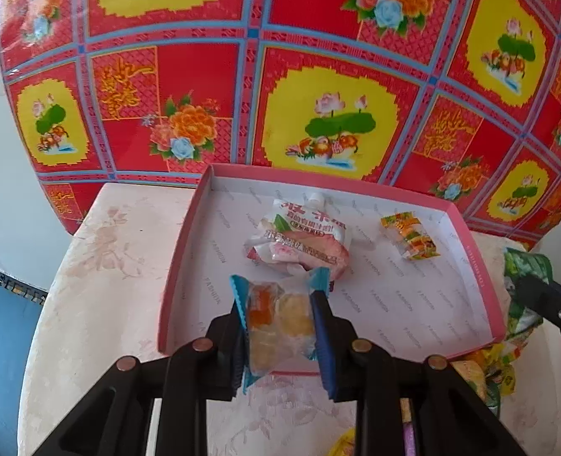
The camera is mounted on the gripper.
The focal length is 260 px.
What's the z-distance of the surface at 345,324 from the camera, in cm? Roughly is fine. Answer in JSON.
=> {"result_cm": 9}
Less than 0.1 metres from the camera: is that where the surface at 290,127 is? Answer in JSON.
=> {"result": false}
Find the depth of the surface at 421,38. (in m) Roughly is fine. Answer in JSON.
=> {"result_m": 0.13}
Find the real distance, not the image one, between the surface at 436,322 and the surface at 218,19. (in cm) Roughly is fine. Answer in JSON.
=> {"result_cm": 30}
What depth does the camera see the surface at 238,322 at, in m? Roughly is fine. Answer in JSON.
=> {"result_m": 0.09}
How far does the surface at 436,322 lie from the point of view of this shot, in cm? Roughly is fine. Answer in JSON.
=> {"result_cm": 19}
